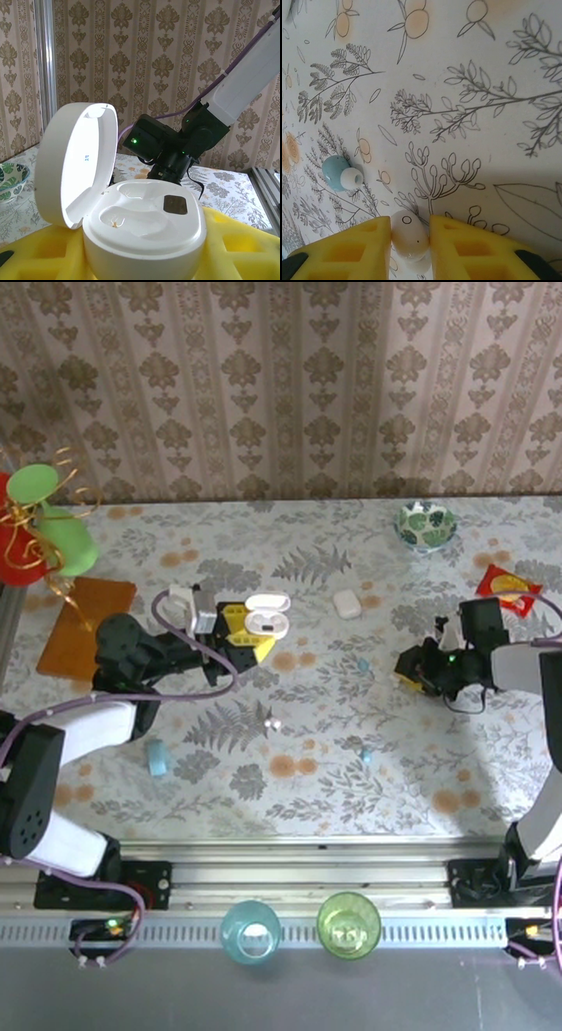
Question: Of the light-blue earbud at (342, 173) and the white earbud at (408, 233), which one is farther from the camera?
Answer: The light-blue earbud.

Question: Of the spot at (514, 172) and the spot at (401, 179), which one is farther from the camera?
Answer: The spot at (401, 179).

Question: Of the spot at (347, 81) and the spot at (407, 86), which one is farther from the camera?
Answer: The spot at (347, 81).

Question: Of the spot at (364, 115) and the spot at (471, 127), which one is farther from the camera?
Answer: The spot at (364, 115).

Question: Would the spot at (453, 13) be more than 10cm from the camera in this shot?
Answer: No.

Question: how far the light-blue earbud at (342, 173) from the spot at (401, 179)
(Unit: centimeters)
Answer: 4cm.

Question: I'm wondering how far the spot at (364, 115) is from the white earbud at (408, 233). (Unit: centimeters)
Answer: 6cm.

